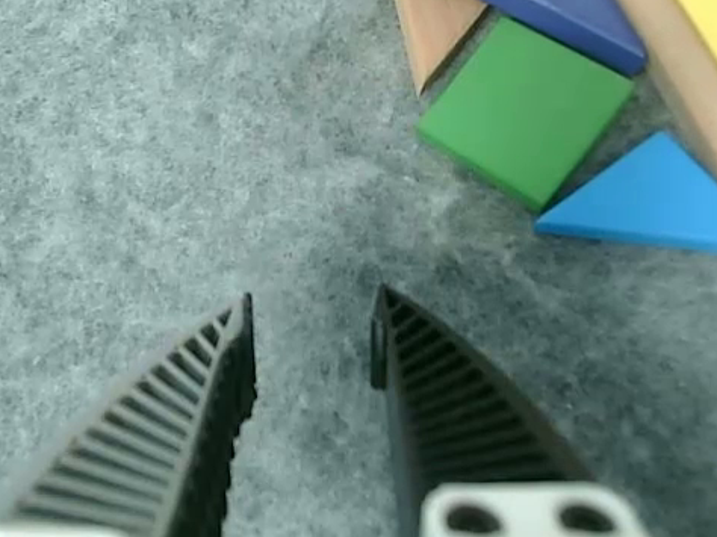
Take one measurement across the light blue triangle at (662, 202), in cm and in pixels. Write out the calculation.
Actual size: about 2.3 cm
Edge pixels: (657, 245), (671, 134)
Size in pixels = sqrt((671 - 657)^2 + (245 - 134)^2) = 112 px
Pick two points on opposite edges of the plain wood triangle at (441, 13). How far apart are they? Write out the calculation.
Actual size: about 2.0 cm
Edge pixels: (400, 23), (484, 3)
Size in pixels = sqrt((484 - 400)^2 + (23 - 3)^2) = 86 px
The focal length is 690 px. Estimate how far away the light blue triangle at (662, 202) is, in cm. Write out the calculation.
Depth = focal length * actual size / size in pixels = 690 * 2.3 / 112 = 14.2 cm
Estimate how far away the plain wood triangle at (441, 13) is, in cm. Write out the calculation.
Depth = focal length * actual size / size in pixels = 690 * 2.0 / 86 = 16.0 cm
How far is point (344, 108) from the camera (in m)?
0.168
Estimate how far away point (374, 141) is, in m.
0.164
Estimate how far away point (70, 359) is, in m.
0.166
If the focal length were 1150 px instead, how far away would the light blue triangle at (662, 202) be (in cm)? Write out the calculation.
Depth = focal length * actual size / size in pixels = 1150 * 2.3 / 112 = 23.6 cm
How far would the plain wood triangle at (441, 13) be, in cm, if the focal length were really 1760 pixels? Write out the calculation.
Depth = focal length * actual size / size in pixels = 1760 * 2.0 / 86 = 40.9 cm
